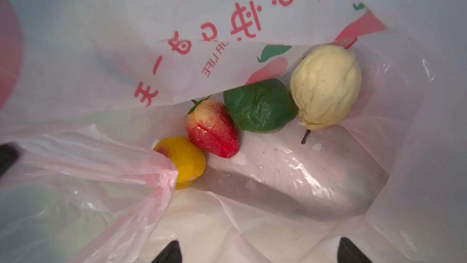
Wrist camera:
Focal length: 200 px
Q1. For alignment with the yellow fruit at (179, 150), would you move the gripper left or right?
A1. Left.

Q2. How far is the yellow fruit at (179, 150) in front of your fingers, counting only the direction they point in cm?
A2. 13.8 centimeters.

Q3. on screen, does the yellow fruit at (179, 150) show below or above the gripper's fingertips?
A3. Above.

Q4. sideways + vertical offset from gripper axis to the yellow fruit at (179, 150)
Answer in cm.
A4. 8.6 centimeters left, then 3.2 centimeters down.

